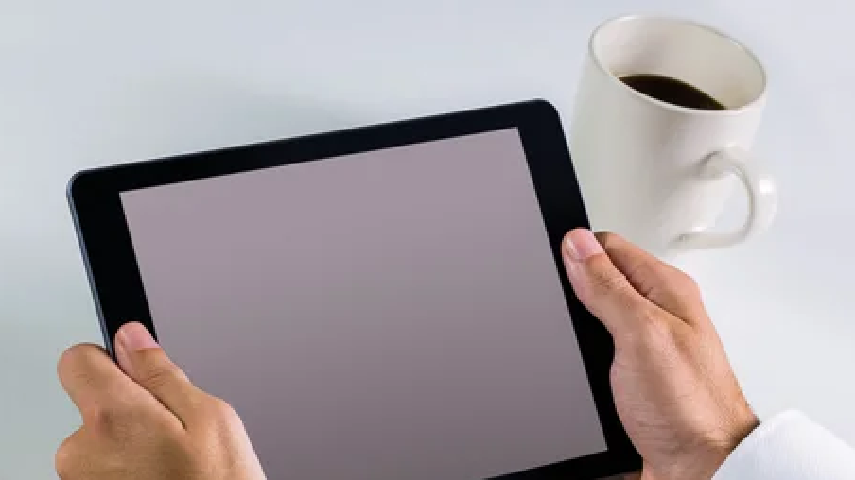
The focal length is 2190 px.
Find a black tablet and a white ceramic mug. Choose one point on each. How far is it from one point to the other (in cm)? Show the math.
Black tablet: at (371, 307), depth ~ 103.2 cm
White ceramic mug: at (670, 140), depth ~ 110.0 cm
Offset in the image plane ~ 17.4 cm
Depth offset = 110.0 - 103.2 = 6.8 cm
Distance = sqrt(offset in the image plane**2 + depth offset**2) = sqrt(17.4**2 + 6.8**2) = 18.7 cm
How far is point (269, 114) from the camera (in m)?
1.25
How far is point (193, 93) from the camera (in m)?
1.26
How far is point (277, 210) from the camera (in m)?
1.03
